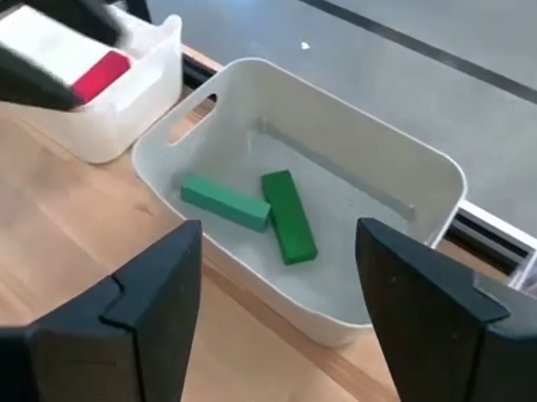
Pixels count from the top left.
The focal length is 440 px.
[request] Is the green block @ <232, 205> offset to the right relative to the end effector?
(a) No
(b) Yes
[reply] (a) No
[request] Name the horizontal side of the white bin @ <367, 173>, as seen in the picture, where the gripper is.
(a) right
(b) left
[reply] (b) left
